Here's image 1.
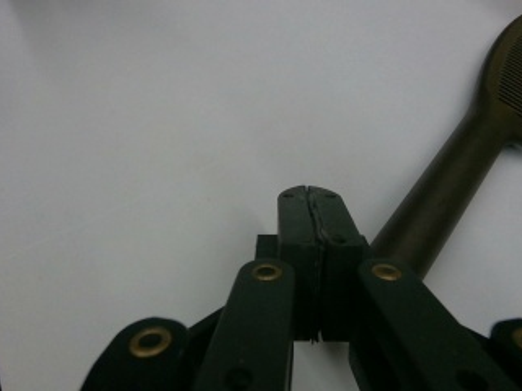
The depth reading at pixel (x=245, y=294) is 6.3 centimetres.
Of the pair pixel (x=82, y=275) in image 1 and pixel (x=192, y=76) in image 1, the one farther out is pixel (x=192, y=76) in image 1.
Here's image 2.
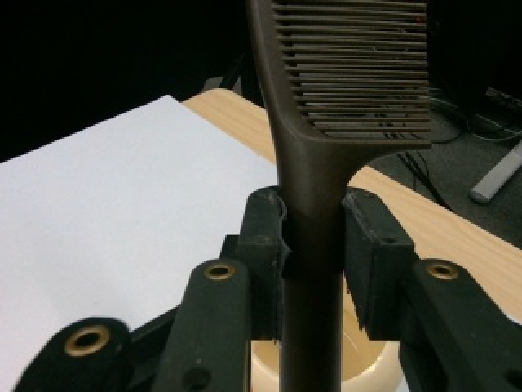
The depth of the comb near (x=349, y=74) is 9.2 centimetres.
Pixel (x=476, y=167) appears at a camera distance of 136.5 centimetres.
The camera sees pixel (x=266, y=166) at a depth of 41.5 centimetres.
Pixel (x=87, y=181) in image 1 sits 14.2 centimetres from the camera.
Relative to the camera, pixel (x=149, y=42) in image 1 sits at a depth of 18.1 centimetres.
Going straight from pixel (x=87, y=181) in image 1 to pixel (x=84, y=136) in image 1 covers 2.4 centimetres.
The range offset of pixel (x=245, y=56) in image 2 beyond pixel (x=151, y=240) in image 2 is 106.4 centimetres.
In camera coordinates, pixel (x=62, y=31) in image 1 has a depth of 18.7 centimetres.
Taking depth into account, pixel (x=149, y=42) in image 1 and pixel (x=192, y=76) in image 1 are 3.4 centimetres apart.
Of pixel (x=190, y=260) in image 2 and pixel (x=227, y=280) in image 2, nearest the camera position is pixel (x=227, y=280) in image 2.
